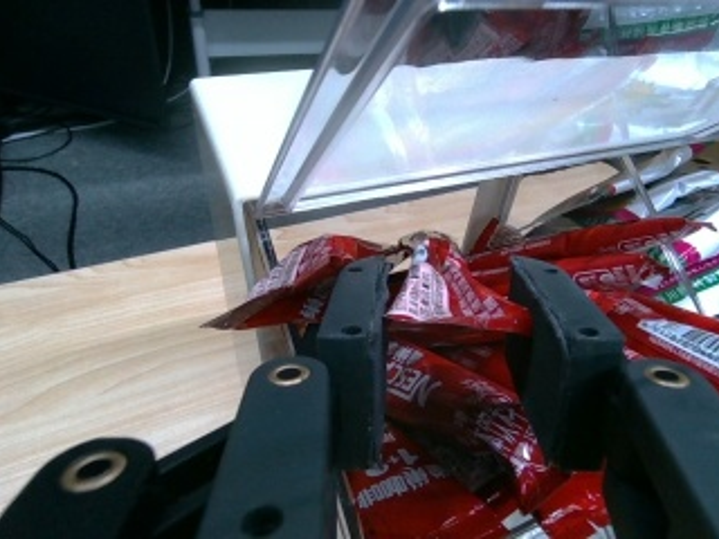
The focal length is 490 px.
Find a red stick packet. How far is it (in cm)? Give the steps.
Position in the image: (448, 311)
Opposite edges: (404, 281), (528, 321)
Apparent size = √((528 - 404)² + (321 - 281)²) = 130 px
Physical size ≈ 2.4 cm
Depth = focal length · physical size / apparent size = 490 · 2.4 / 130 = 9.0 cm
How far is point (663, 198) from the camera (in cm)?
19.4
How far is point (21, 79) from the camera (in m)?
1.52
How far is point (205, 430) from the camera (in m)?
0.32
